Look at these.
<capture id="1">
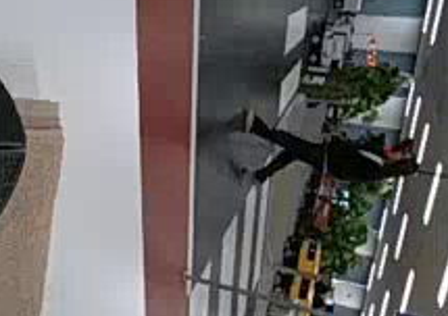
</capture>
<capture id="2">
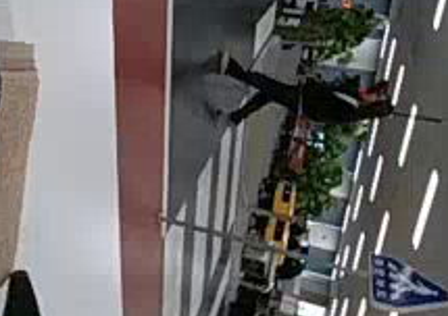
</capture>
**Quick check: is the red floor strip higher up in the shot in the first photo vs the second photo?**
no

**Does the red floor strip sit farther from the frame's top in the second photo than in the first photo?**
no

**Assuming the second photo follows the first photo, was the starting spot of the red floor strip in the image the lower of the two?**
yes

